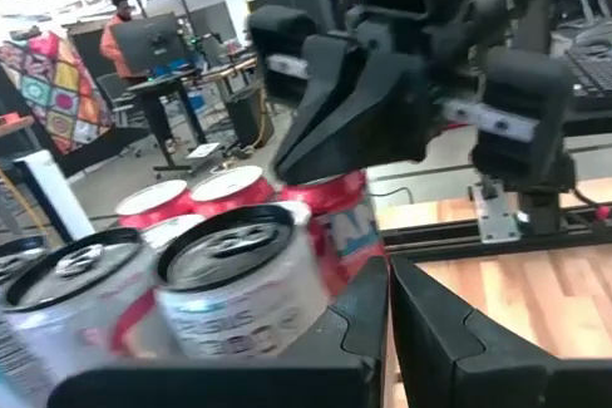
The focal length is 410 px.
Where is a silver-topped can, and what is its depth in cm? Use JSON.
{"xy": [241, 288], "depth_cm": 13.0}
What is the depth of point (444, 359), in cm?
6.2
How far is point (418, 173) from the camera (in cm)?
288.2
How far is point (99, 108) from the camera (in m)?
4.905
